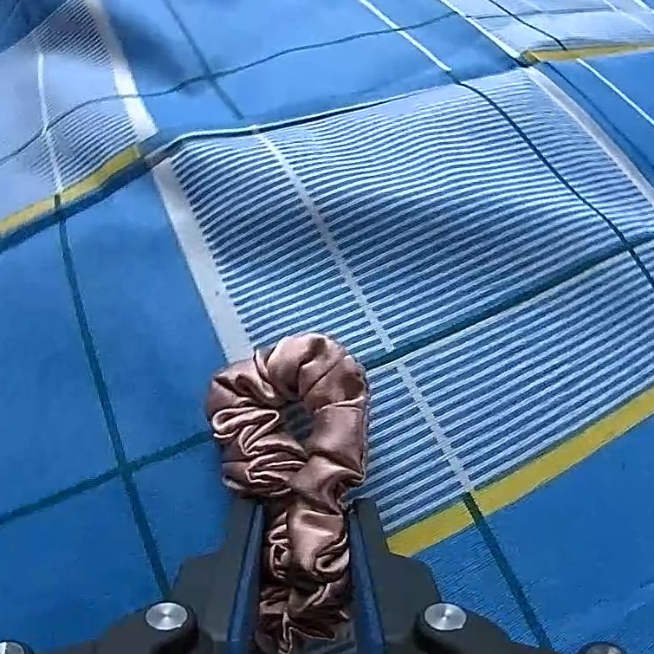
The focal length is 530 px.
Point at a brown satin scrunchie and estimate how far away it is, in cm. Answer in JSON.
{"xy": [294, 444], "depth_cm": 12.3}
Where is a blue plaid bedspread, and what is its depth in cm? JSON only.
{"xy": [489, 245], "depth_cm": 15.6}
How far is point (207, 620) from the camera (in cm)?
8.0
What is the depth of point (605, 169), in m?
0.172
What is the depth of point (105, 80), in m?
0.205
